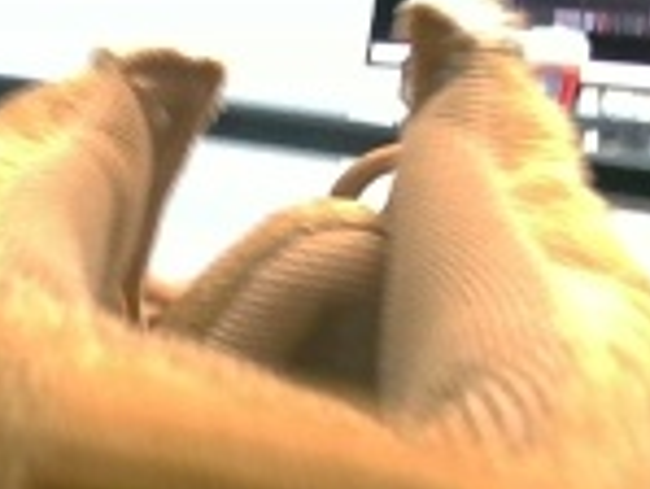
Depth estimate for the surface at (320, 137), please. It's roughly 0.99m from the lens.
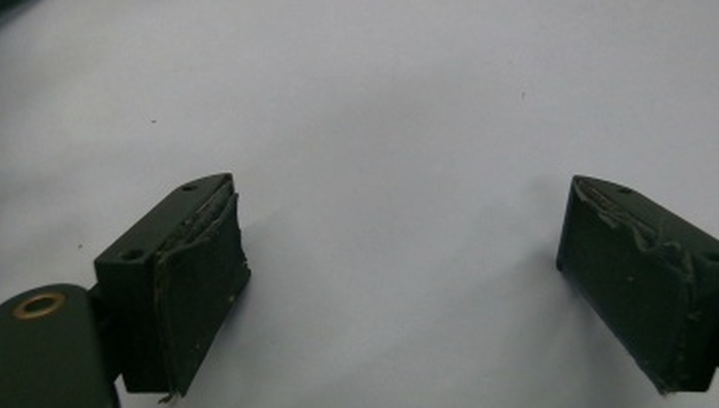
Depth estimate for the surface at (685, 238), please. It's roughly 0.06m from the lens.
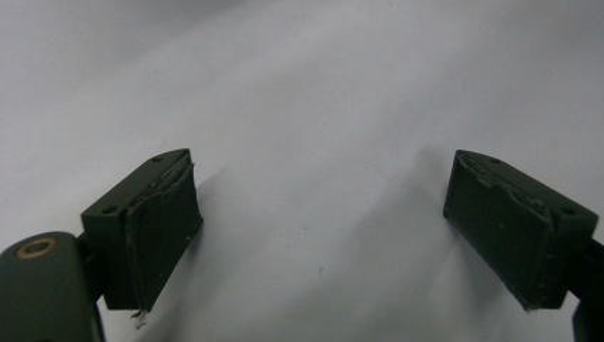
Depth estimate for the surface at (202, 30), please. It's roughly 0.13m from the lens.
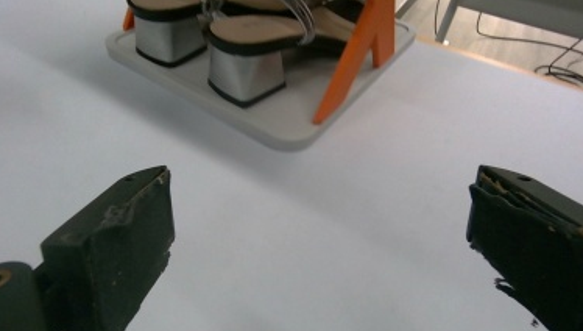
Depth estimate for the surface at (298, 103), please. It's roughly 0.28m from the lens.
